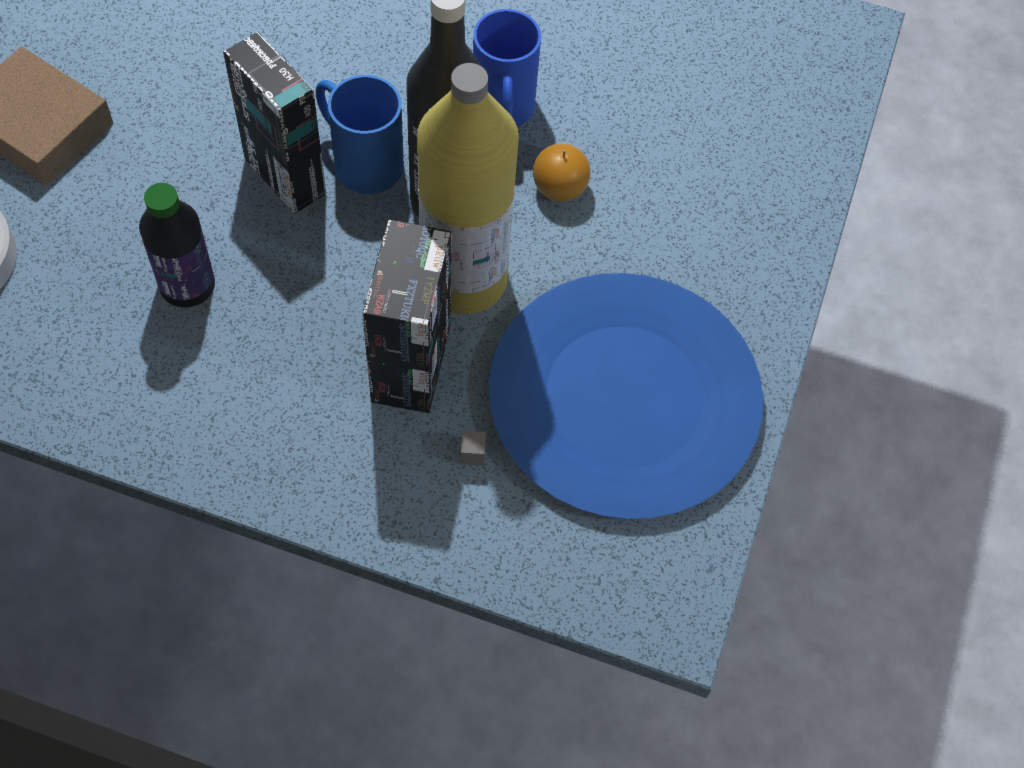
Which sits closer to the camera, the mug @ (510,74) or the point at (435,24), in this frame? The point at (435,24) is in front.
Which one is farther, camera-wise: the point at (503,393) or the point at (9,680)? That's the point at (9,680).
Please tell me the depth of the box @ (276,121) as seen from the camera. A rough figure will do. It's roughly 1.3 m from the lens.
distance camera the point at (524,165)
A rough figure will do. Close to 1.5 m.
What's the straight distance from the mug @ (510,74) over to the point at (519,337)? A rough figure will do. That's roughly 0.3 m.
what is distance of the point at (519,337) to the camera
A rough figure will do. Close to 1.4 m.
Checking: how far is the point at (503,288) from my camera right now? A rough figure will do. Somewhere near 1.4 m.
